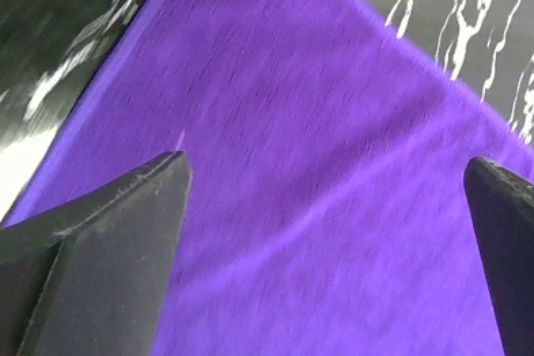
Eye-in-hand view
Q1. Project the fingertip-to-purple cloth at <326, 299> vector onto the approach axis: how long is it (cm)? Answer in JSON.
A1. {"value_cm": 2.2}

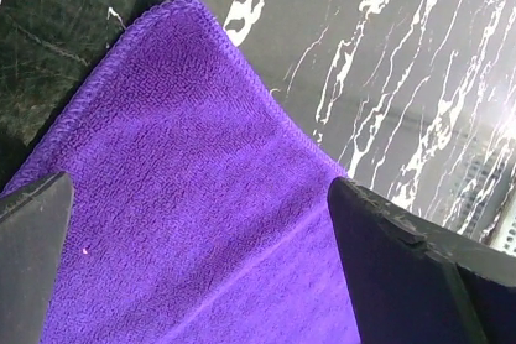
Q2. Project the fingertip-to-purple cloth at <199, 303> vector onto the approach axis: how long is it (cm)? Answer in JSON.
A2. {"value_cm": 0.5}

